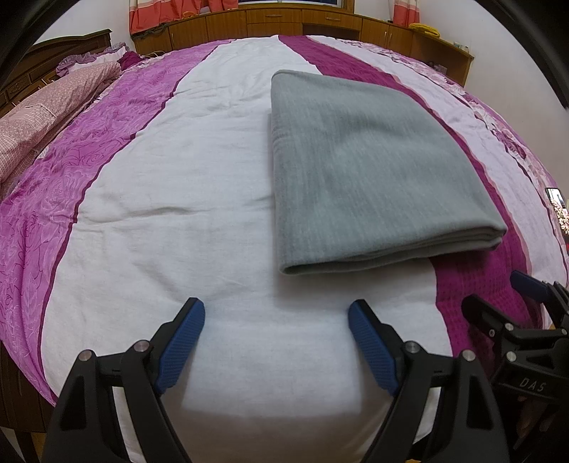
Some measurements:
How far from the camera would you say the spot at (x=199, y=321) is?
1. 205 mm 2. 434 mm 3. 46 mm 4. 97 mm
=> 4
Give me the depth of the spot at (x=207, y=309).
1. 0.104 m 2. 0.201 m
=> 1
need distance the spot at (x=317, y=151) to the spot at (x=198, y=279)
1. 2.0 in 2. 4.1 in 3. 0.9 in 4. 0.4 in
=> 2
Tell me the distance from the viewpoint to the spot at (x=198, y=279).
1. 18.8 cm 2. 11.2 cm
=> 2
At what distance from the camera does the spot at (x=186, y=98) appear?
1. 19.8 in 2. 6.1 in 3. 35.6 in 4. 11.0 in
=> 4
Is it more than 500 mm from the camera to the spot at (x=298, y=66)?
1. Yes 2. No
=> 2
